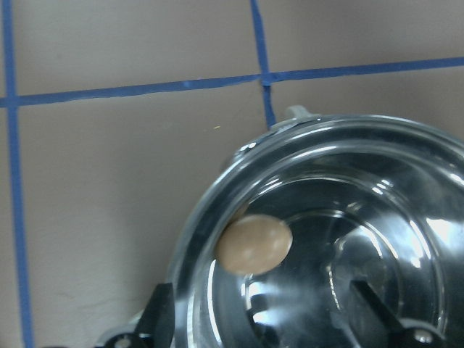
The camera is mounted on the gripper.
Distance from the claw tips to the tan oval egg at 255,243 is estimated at 64 millimeters.
